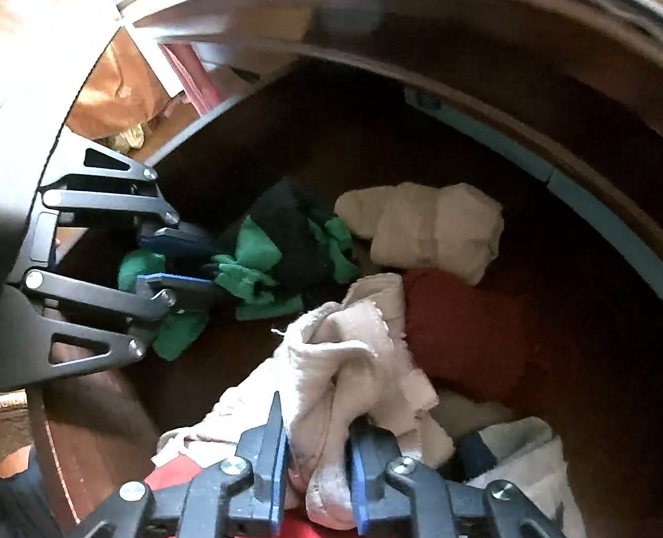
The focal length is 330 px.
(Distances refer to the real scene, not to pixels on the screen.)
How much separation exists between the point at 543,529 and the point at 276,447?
0.06 meters

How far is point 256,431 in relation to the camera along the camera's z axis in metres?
0.07

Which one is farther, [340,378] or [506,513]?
[340,378]

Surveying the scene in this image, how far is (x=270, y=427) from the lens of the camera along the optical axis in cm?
7.0

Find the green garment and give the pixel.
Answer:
(267, 263)

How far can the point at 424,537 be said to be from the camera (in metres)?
0.04

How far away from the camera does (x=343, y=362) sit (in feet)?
0.24

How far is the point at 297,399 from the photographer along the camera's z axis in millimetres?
71

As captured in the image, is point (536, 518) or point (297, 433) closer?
point (536, 518)

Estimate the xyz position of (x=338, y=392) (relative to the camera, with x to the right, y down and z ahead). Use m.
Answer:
(0.002, 0.028, 0.072)

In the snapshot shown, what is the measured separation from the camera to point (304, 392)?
71 millimetres

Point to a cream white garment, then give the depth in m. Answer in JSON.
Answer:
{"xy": [353, 360], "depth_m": 0.074}

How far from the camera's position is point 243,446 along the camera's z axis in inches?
2.53

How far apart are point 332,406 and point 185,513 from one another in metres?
0.04

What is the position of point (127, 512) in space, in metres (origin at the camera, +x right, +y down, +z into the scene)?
(-0.034, 0.040, 0.037)

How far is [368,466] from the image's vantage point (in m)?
0.06

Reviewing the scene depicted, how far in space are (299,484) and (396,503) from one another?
0.096ft
